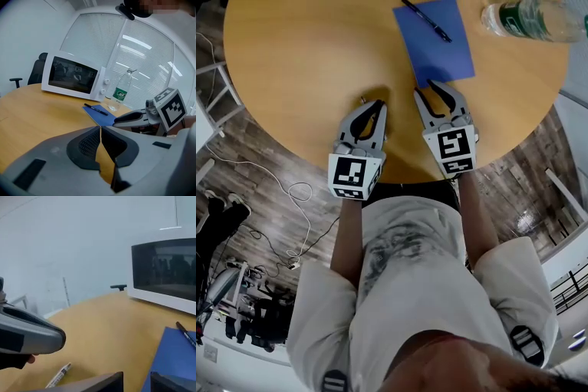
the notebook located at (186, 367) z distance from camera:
11cm
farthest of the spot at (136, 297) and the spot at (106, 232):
the spot at (106, 232)
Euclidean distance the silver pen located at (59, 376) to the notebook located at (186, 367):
21cm
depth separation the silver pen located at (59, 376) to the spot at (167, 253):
11cm
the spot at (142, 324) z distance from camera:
26cm
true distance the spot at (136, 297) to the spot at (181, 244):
26cm
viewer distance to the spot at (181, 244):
23cm
